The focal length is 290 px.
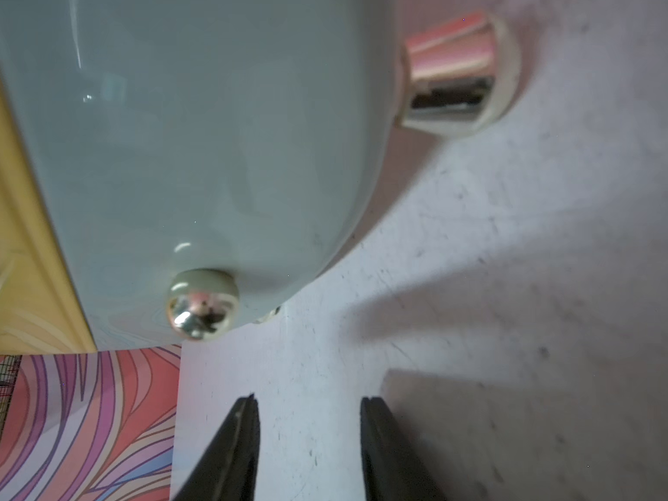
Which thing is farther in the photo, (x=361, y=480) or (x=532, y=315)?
(x=361, y=480)

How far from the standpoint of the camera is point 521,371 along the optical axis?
6.8 centimetres

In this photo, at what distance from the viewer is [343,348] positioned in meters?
0.126

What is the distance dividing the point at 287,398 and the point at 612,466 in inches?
5.55

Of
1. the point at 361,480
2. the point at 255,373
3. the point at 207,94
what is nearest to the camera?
the point at 207,94

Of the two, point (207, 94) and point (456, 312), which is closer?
point (207, 94)

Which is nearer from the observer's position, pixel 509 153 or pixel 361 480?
pixel 509 153

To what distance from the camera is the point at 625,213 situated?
55mm

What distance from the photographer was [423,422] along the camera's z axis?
3.47 inches

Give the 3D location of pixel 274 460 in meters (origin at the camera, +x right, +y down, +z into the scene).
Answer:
(-0.035, 0.115, 0.170)

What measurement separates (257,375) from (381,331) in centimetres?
13.9

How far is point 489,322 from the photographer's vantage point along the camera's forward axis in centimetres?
7.4

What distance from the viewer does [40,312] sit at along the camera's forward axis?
0.093m

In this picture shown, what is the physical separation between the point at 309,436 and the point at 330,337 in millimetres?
48

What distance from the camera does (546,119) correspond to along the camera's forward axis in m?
0.065

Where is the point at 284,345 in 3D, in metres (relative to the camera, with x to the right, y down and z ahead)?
(-0.031, 0.054, 0.176)

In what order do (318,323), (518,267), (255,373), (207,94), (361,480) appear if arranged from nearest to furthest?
(207,94), (518,267), (361,480), (318,323), (255,373)

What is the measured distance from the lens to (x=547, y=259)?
0.064 m

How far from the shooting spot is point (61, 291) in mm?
82

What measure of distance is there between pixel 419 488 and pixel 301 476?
0.346 feet

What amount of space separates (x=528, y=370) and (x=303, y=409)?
0.112m

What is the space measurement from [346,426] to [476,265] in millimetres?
81

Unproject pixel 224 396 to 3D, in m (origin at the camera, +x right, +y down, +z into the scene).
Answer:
(-0.108, 0.133, 0.280)
